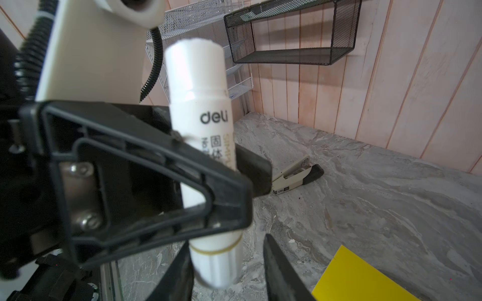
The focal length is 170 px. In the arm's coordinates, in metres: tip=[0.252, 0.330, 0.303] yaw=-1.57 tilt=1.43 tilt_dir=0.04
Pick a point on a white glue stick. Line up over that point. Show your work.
White glue stick: at (201, 117)
Spot straight below the gripper: (227, 243)
Error right in the picture ≈ 0.009 m, ignoring height (the point only appears left of the landing spot because of the viewpoint)
Error up in the picture ≈ 0.007 m
Picture right, in the arm's axes = (cos(yaw), sin(yaw)) = (cos(-1.57), sin(-1.57)) = (0.001, -1.000)
Picture up, in the arm's axes = (-sin(yaw), cos(yaw)) = (1.000, 0.001)
Move = error right × picture right + error up × picture up = 0.009 × (0.001, -1.000) + 0.007 × (1.000, 0.001) = (0.007, -0.009) m
Goal = tip + move = (0.252, 0.330) + (0.007, -0.009) = (0.259, 0.321) m
Distance to move = √(0.007² + (-0.009)²) = 0.011 m
Lined up before moving (within 0.02 m)? 0.011 < 0.02, so yes
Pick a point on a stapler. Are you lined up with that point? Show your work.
Stapler: at (294, 174)
Spot straight below the gripper: (227, 243)
Error right in the picture ≈ 0.120 m
Error up in the picture ≈ 0.284 m
Picture right, in the arm's axes = (cos(yaw), sin(yaw)) = (cos(-1.57), sin(-1.57)) = (0.001, -1.000)
Picture up, in the arm's axes = (-sin(yaw), cos(yaw)) = (1.000, 0.001)
Move = error right × picture right + error up × picture up = 0.120 × (0.001, -1.000) + 0.284 × (1.000, 0.001) = (0.284, -0.120) m
Goal = tip + move = (0.252, 0.330) + (0.284, -0.120) = (0.536, 0.210) m
Distance to move = √(0.284² + (-0.120)²) = 0.308 m
Lined up (within 0.02 m)? 0.308 ≥ 0.02, so no
